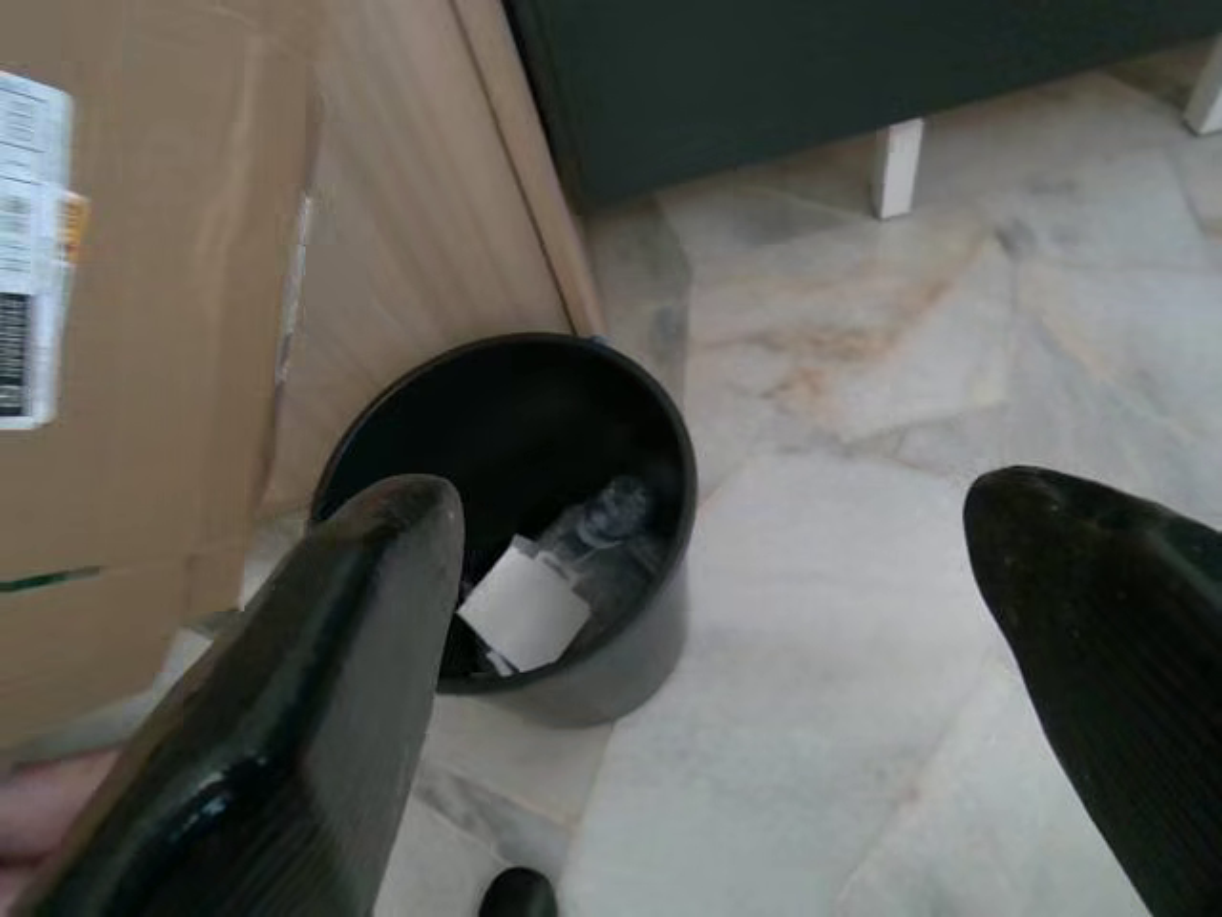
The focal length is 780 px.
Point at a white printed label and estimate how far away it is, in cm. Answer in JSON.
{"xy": [29, 247], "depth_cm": 21.9}
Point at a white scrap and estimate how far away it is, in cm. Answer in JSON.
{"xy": [522, 600], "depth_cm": 70.8}
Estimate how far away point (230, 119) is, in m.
0.263
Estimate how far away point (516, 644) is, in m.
0.692
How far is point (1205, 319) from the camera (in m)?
0.812
